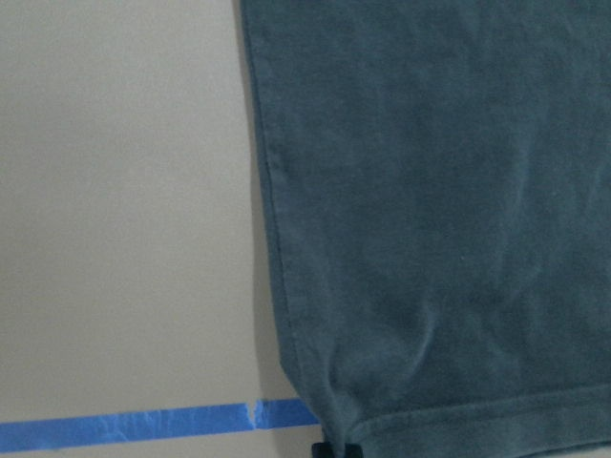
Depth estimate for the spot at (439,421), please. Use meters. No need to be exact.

0.19 m

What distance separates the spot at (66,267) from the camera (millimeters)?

169 mm

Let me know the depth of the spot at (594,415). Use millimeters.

208 mm

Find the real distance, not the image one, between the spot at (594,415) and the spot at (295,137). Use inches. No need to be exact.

7 in

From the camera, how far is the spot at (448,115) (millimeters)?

216 mm

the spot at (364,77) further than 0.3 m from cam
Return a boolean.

false

